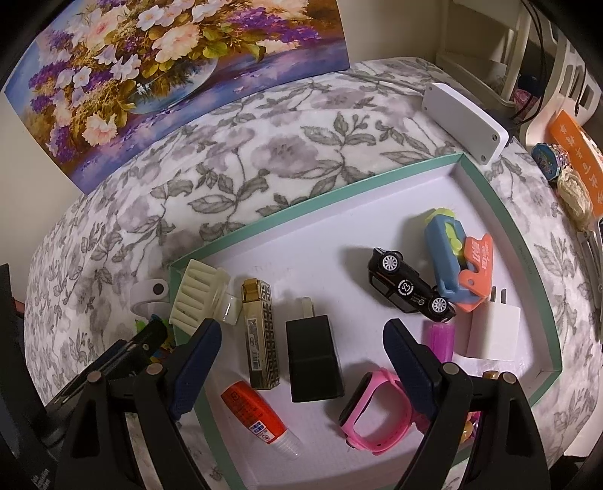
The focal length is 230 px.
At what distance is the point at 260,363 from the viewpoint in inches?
5.66

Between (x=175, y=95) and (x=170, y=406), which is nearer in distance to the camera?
(x=170, y=406)

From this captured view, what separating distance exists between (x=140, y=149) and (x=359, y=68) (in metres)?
0.406

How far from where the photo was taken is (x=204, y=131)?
0.923 ft

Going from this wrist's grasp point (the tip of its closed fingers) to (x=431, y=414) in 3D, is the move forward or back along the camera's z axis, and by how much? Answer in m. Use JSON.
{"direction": "back", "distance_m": 0.073}

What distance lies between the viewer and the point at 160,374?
0.064m

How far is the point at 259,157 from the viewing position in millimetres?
236

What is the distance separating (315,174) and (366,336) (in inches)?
6.03

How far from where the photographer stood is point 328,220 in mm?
192

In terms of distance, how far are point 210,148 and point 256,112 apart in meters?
0.082

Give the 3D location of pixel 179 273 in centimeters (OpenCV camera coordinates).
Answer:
(-10.6, 1.3, 18.3)

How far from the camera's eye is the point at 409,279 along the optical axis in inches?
5.29

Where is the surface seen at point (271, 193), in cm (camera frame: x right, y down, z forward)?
(-2.8, -6.3, 21.6)

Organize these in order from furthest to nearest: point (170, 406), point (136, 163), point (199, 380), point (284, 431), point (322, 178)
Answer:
point (136, 163)
point (322, 178)
point (284, 431)
point (199, 380)
point (170, 406)

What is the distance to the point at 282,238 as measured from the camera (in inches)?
7.66

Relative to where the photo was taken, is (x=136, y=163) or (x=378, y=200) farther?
(x=136, y=163)

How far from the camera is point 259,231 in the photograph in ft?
0.598

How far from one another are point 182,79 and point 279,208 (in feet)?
0.912

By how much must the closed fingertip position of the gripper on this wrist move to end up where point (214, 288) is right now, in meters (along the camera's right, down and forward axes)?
(-0.057, -0.017, 0.014)

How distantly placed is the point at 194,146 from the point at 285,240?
21.0 cm

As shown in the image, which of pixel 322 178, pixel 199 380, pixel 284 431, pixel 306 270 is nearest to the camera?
pixel 199 380

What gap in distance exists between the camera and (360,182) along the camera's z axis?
167mm

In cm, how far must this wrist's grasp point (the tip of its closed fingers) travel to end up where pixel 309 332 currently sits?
0.7

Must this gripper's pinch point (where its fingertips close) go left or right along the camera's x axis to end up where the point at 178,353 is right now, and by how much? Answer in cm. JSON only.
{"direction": "left", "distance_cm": 5.0}

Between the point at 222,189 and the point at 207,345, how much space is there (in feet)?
0.602

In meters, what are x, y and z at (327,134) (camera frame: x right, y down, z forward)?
(0.030, -0.139, 0.230)

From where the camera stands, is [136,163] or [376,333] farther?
[136,163]
